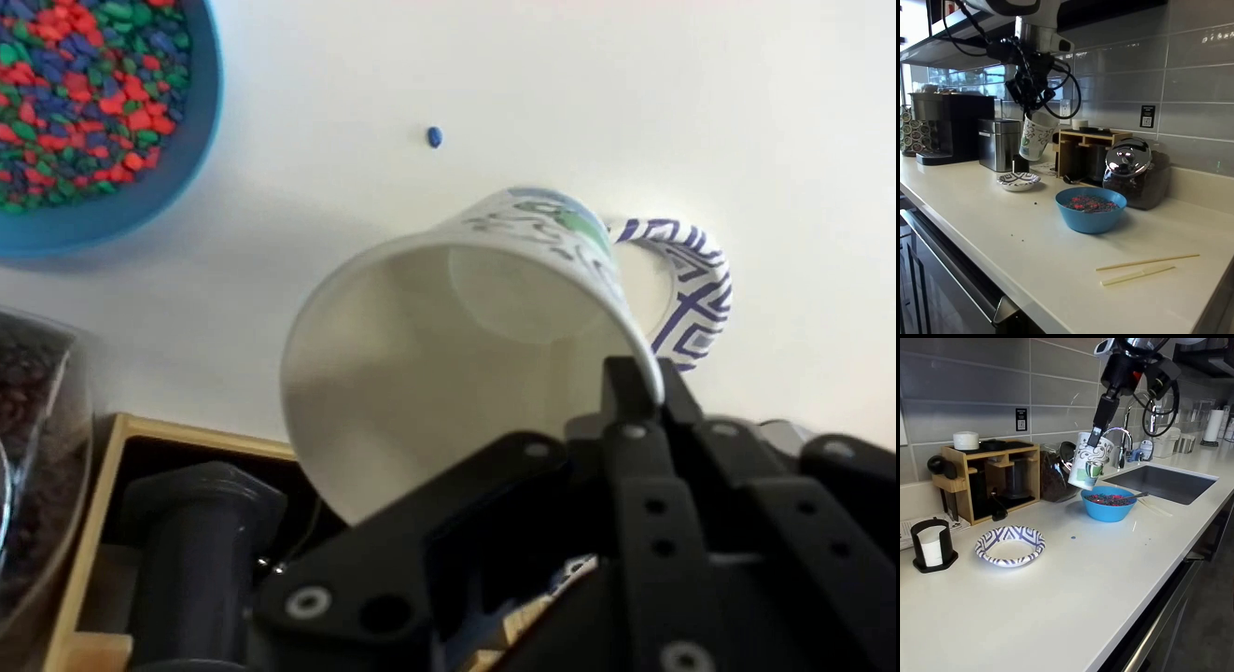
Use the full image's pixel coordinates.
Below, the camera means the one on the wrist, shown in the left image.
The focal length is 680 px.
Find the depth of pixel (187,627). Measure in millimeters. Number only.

376

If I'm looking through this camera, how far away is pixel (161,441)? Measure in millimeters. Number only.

446

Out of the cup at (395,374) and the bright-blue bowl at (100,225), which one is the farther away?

bright-blue bowl

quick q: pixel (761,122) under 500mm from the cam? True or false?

True.

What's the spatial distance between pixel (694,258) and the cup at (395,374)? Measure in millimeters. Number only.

279

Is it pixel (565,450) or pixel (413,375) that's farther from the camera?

pixel (413,375)

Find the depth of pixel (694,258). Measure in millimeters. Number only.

409

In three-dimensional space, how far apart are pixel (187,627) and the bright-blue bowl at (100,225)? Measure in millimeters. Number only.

214

